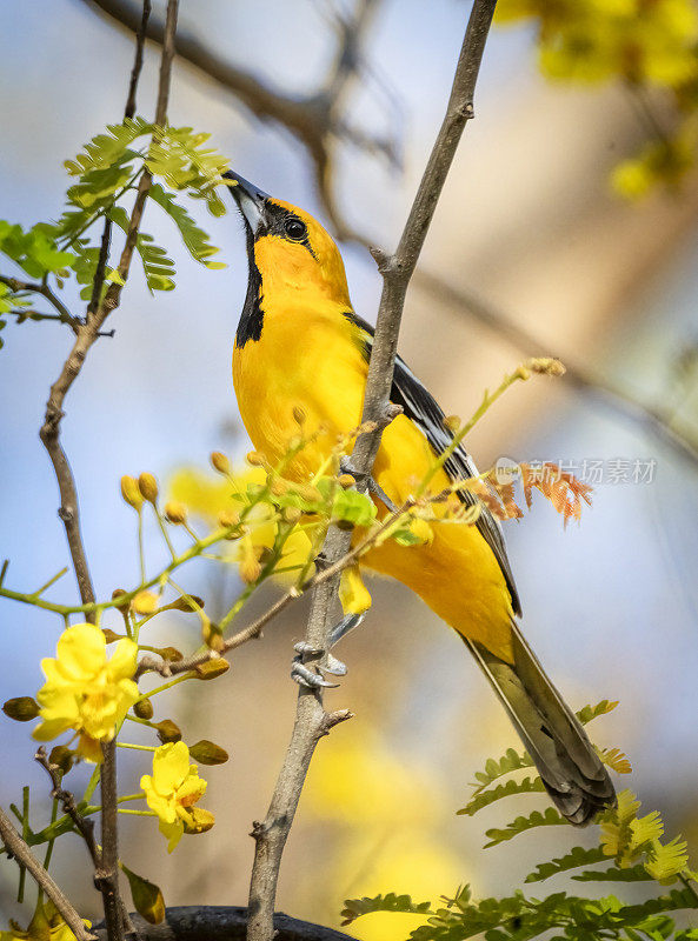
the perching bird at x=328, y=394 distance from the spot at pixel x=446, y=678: 161 millimetres.
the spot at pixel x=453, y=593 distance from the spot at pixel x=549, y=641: 86 millimetres.
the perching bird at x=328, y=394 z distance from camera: 350 millimetres.
